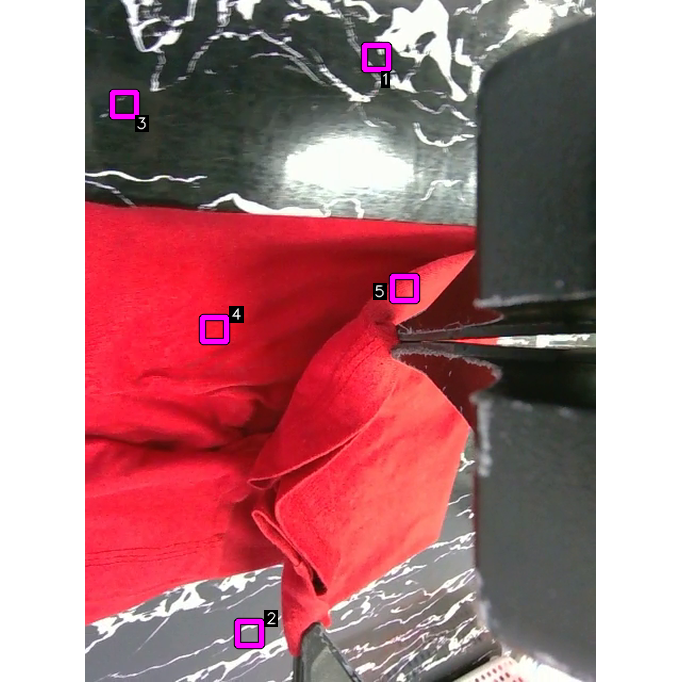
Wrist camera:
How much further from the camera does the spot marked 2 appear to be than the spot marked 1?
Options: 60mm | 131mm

131mm

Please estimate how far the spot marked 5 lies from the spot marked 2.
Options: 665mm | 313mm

313mm

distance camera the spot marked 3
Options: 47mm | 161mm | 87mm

161mm

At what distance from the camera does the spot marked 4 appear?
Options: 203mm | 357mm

203mm

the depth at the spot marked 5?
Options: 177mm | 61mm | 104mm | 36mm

177mm

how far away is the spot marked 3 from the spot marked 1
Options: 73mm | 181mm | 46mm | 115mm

115mm

